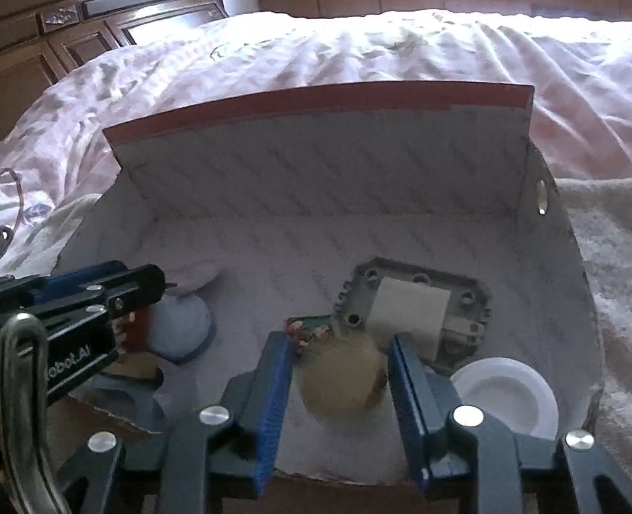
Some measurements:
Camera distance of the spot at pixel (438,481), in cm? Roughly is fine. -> 6 centimeters
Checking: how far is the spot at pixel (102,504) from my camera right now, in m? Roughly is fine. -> 0.05 meters
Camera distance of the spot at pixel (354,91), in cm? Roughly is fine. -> 18 centimeters
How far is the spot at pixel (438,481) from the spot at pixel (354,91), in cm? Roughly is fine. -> 17 centimeters
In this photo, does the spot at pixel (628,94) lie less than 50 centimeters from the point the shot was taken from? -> yes
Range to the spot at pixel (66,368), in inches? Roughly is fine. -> 3 inches
